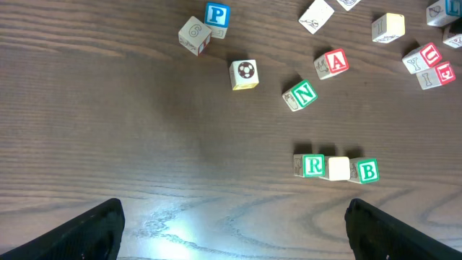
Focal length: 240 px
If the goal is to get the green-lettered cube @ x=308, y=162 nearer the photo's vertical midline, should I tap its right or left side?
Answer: right
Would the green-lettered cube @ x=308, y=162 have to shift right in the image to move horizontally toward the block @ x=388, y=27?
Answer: yes
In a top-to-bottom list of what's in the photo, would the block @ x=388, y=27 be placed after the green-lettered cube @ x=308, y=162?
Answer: no
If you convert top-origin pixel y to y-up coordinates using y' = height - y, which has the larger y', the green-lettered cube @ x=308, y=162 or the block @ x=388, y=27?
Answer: the block
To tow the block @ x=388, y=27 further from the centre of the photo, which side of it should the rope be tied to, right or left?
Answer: right
